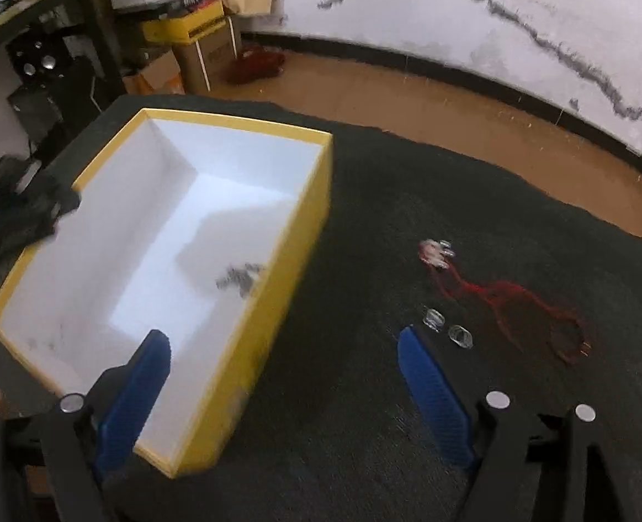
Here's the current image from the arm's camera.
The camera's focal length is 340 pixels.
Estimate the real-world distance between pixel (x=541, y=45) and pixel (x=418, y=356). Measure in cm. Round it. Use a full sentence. The distance separating pixel (x=541, y=45) and pixel (x=418, y=356) is roughly 159 cm.
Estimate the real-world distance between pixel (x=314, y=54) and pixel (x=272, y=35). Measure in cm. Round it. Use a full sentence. The distance separating pixel (x=314, y=54) and pixel (x=272, y=35) is roughly 24 cm.
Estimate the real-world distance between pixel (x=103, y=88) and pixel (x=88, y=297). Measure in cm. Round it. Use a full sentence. The distance separating pixel (x=103, y=88) and pixel (x=88, y=297) is roughly 97 cm.
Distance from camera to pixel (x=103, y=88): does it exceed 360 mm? Yes.
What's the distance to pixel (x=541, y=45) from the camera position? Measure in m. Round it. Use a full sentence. The camera sees pixel (x=541, y=45) at a depth of 1.00 m.
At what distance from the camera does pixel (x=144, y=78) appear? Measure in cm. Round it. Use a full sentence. Pixel (x=144, y=78) lies at roughly 95 cm from the camera.
